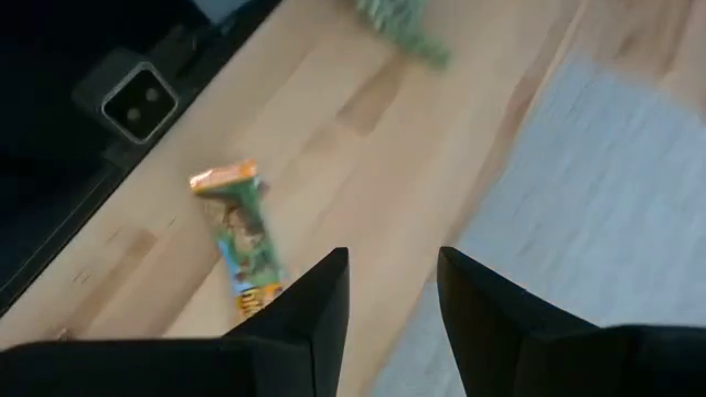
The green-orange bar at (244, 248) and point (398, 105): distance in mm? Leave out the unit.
160
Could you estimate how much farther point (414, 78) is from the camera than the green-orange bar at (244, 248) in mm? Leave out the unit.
71
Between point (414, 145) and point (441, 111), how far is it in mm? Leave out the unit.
38
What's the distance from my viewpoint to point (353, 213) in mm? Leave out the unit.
253
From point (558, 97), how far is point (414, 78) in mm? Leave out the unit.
119
